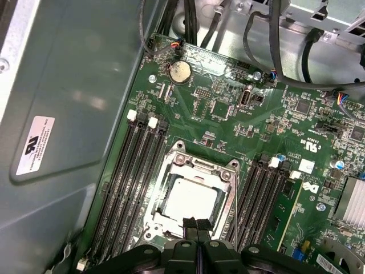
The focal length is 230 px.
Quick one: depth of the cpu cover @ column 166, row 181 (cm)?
21.9cm
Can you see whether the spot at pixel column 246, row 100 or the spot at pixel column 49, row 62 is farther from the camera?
The spot at pixel column 246, row 100
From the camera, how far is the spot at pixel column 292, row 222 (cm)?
21.8cm
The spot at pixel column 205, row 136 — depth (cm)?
21.9cm
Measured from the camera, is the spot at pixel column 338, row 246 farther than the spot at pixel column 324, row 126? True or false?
False
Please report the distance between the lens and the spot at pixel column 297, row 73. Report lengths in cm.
22.8cm
